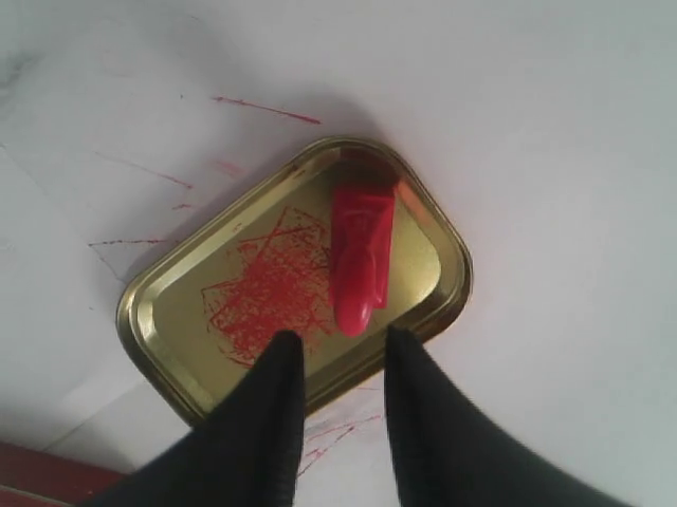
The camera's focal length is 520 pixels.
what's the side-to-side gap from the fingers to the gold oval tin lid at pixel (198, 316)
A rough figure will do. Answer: About 6 cm left.
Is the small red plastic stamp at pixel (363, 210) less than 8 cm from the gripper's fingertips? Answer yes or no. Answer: yes
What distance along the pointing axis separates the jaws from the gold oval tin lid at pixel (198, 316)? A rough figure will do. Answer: Approximately 9 cm.
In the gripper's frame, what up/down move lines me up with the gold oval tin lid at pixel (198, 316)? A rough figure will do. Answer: Shift 4 cm down.
